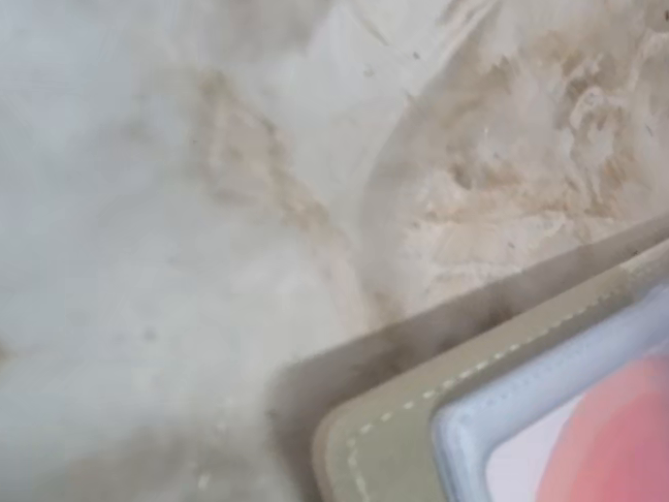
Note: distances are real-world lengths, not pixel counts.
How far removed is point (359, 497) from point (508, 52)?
68mm

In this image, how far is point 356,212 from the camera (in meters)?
0.094

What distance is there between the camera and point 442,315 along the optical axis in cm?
9.7

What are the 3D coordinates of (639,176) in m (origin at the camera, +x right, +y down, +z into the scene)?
(0.056, -0.014, 0.123)

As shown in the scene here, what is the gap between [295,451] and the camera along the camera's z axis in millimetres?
84

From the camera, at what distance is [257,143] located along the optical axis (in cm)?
8.9

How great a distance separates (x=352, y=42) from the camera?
0.098m

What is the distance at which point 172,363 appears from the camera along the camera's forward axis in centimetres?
8.0

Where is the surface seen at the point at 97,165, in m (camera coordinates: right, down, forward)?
(-0.022, -0.007, 0.081)

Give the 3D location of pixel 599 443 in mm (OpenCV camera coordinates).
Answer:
(38, 26, 95)

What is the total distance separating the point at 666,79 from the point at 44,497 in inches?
4.74

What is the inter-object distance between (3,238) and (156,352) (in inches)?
0.61

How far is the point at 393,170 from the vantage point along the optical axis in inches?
3.84

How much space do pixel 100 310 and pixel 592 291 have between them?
2.64 inches

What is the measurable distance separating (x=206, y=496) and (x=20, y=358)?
2.1cm

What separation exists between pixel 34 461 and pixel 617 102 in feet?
0.335

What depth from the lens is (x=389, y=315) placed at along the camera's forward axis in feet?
0.306

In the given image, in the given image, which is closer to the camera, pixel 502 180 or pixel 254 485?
pixel 254 485

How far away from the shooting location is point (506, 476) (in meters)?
0.087
